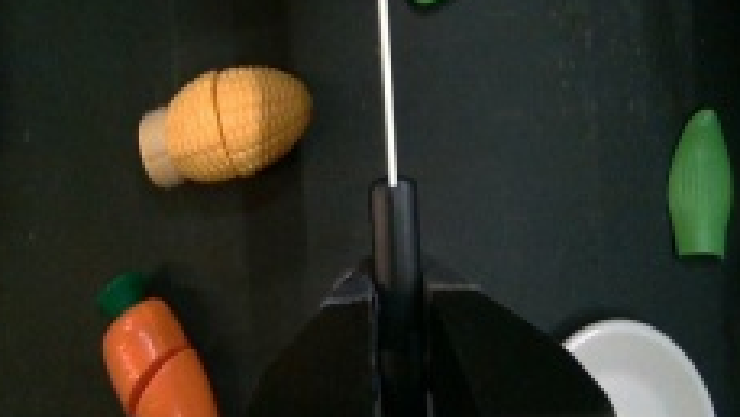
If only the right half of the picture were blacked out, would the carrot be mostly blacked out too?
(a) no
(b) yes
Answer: (a)
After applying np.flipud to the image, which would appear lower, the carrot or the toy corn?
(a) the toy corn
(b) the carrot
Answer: (a)
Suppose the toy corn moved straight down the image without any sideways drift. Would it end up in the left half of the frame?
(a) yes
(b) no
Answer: (a)
